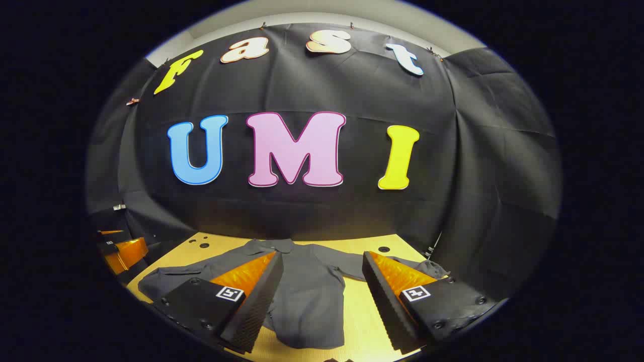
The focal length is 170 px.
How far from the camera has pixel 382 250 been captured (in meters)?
0.63

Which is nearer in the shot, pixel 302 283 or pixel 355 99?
pixel 302 283

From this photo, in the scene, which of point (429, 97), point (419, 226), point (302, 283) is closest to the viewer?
point (302, 283)

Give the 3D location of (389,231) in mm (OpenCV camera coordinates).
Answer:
(350, 277, 763)

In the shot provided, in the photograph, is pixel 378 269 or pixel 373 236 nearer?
pixel 378 269

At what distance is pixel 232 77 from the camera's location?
436 millimetres

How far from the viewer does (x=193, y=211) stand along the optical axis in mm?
605

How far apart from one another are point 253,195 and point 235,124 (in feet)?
1.07

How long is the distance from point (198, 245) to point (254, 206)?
393 mm

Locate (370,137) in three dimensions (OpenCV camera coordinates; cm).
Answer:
(18.5, -21.2, 58.9)

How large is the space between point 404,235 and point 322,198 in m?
0.55

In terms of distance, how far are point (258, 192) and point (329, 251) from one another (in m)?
0.41

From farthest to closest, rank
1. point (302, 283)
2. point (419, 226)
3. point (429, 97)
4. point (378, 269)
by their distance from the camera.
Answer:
point (419, 226) → point (429, 97) → point (302, 283) → point (378, 269)

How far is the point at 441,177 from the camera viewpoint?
2.239ft

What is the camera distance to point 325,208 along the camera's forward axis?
666 millimetres

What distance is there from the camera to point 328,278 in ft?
1.45

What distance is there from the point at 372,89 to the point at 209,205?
91.6cm

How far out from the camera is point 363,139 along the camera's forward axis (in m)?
0.59

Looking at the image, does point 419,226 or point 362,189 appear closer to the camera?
point 362,189

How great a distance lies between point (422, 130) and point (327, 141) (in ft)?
1.51

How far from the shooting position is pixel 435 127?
1.988ft

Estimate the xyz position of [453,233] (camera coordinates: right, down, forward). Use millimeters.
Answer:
(691, 288, 607)

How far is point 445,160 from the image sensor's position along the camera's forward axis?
658 mm
